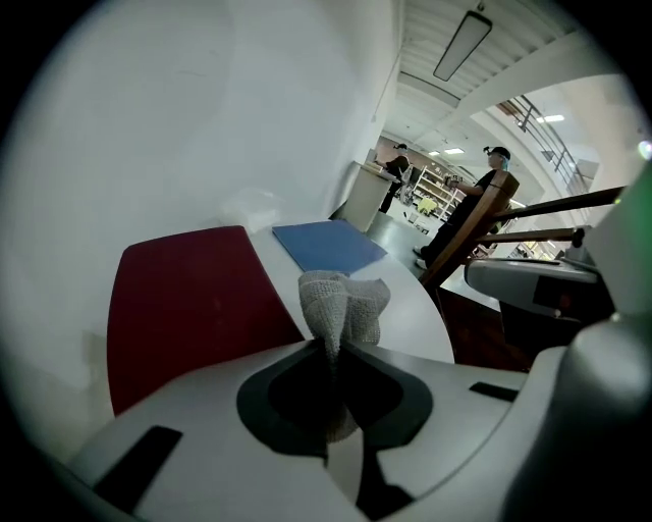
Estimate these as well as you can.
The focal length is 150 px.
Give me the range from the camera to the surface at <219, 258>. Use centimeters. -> 14.3 centimeters.
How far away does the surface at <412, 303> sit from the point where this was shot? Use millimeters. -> 259 millimeters.
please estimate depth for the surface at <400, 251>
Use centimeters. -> 204.9 centimeters.
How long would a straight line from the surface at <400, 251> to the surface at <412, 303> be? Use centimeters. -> 200.5 centimeters.
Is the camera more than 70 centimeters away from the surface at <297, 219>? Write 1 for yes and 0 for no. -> 0
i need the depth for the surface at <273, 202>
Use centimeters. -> 27.0 centimeters.
